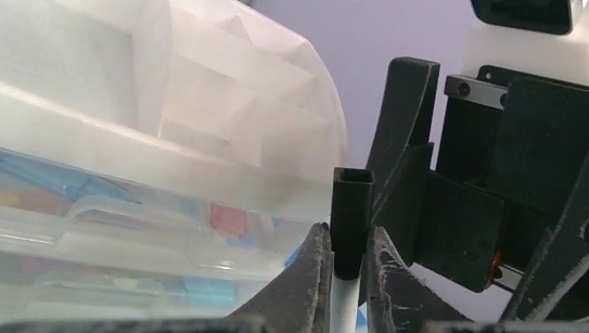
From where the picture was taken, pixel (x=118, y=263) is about thirty centimetres away.
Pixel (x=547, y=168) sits seventeen centimetres from the camera.
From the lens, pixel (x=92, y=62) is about thirty-one centimetres away.
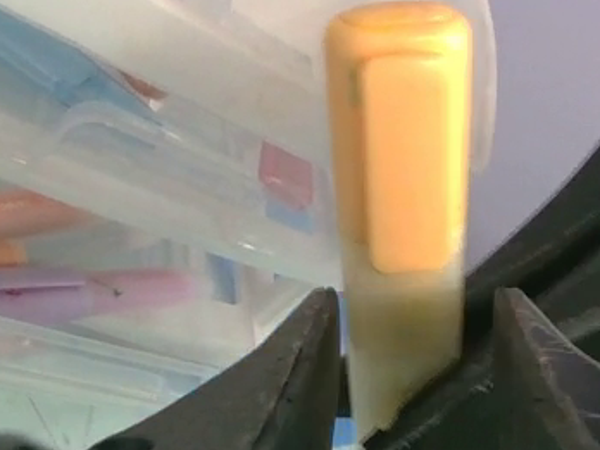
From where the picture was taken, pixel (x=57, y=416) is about thirty-nine centimetres away.
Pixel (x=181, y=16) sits twenty-four centimetres from the camera.
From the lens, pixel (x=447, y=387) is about fifteen centimetres away.
